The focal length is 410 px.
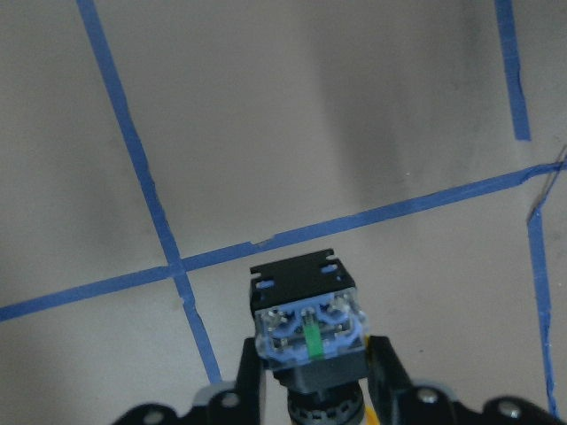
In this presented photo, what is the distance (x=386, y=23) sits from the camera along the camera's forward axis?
0.248 m

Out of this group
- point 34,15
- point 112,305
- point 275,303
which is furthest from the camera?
point 112,305

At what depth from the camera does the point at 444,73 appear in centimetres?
25.5

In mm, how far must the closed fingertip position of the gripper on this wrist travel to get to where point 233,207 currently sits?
137

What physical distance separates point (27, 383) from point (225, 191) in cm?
21.0

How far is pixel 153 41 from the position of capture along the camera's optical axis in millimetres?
249

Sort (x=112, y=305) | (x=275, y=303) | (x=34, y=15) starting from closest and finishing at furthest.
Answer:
(x=275, y=303), (x=34, y=15), (x=112, y=305)

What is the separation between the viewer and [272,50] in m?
0.251

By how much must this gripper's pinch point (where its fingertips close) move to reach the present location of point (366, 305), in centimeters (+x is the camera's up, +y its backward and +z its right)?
(-0.6, -13.0, 4.5)

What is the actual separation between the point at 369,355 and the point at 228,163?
159mm

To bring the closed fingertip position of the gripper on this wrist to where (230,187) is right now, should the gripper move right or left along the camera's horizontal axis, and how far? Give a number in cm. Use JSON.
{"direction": "left", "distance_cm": 4.8}

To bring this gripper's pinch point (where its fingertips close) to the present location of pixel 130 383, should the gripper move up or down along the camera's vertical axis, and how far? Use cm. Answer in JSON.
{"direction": "down", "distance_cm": 6.8}

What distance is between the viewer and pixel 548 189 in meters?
0.271

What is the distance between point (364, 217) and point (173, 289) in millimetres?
141

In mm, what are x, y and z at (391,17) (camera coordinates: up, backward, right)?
(119, -247, 64)

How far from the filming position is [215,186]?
270 millimetres

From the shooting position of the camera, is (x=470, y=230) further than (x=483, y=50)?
Yes

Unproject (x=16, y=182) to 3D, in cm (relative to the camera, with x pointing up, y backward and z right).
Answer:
(2.1, -26.9, -17.6)

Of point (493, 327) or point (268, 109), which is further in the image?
point (493, 327)

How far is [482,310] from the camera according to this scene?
29.2cm

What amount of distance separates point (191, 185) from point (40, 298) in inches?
5.38

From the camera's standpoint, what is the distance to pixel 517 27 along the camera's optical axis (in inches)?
9.79

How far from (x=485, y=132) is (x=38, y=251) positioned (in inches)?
12.11

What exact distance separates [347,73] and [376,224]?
9.9 centimetres

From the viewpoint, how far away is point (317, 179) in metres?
0.269

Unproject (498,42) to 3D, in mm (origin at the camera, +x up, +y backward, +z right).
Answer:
(106, -251, 131)

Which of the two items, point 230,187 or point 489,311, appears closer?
point 230,187
